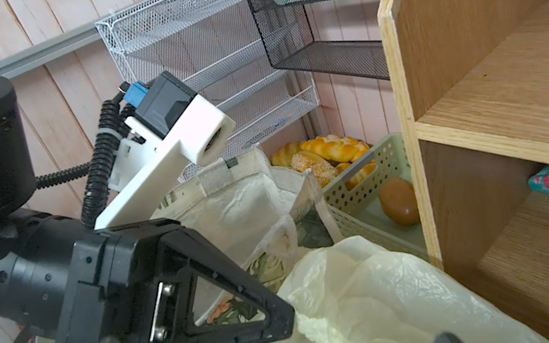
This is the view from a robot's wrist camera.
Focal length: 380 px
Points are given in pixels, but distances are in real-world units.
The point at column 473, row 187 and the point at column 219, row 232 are 30.3 cm apart.
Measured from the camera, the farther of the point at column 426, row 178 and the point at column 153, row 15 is the point at column 153, row 15.
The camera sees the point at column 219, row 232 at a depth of 49.0 cm.
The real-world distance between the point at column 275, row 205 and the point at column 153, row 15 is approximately 39.2 cm.
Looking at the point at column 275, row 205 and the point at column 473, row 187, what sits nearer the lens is the point at column 473, row 187.
